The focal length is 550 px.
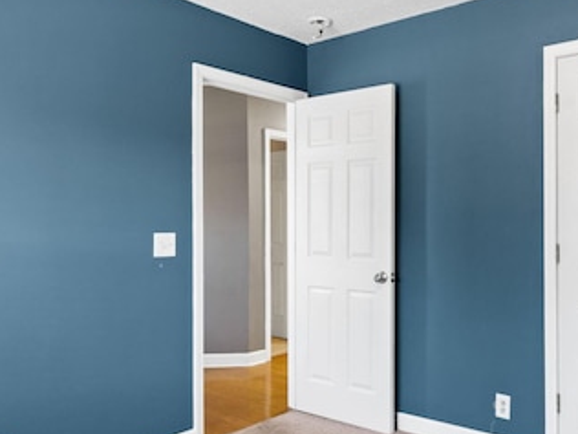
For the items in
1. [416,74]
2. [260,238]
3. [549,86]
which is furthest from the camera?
[260,238]

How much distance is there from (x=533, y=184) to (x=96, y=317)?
2301 millimetres

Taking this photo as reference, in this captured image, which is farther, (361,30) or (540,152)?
(361,30)

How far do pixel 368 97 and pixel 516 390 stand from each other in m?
1.90

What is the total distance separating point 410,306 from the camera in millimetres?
3290

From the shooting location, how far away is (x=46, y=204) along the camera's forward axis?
272 centimetres

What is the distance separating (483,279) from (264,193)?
8.96ft

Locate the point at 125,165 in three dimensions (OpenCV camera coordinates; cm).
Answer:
(-81, -26, 299)

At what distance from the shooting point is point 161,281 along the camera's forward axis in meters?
3.11

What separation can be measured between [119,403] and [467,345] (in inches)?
73.2

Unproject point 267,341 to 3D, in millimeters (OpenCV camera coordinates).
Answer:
(-167, 1175, 5303)

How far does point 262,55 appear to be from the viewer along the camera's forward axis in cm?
363

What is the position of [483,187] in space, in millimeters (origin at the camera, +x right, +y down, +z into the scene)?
(1088, -163, 2946)

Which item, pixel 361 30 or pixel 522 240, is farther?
pixel 361 30

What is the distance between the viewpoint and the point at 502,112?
2.88 metres

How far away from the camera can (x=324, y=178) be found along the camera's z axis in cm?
363

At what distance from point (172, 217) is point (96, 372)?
869 mm

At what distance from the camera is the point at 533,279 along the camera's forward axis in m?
2.73

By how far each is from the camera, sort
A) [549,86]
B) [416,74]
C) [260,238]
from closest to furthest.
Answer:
1. [549,86]
2. [416,74]
3. [260,238]

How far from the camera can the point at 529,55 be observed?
2.78 metres

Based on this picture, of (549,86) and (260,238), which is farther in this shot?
(260,238)

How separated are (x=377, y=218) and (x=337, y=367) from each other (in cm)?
100

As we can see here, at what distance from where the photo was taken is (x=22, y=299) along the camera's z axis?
2636 mm
